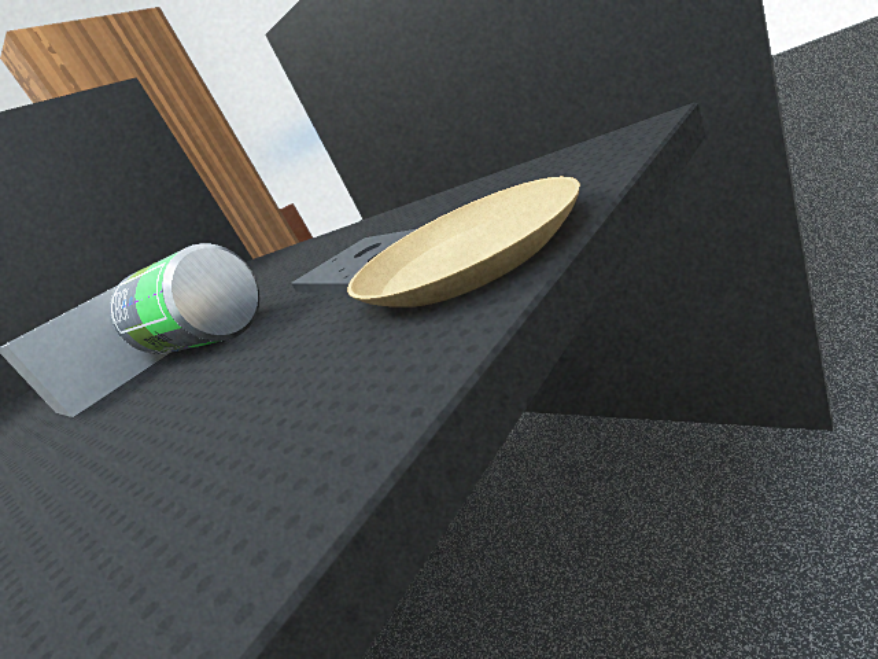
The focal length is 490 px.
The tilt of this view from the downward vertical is 68°.
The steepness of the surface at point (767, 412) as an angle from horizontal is 90°.
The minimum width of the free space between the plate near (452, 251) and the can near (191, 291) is 12.7 cm.
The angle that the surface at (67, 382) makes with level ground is 90°.
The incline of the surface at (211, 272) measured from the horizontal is 90°.
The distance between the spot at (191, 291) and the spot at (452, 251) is 19.4 cm.
